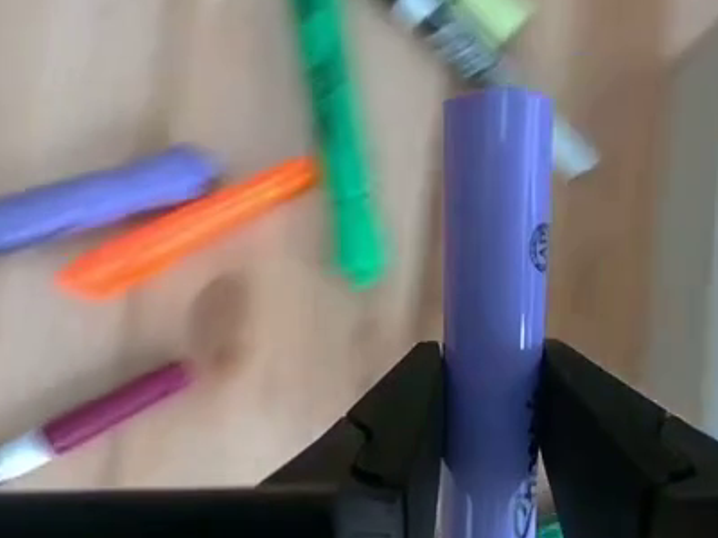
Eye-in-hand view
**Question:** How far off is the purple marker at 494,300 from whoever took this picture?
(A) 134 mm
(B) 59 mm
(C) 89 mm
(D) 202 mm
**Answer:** C

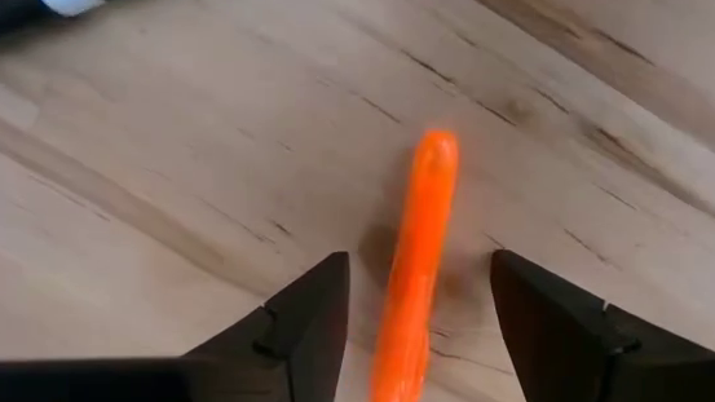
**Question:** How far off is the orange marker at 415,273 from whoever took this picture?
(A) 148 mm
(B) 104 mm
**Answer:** B

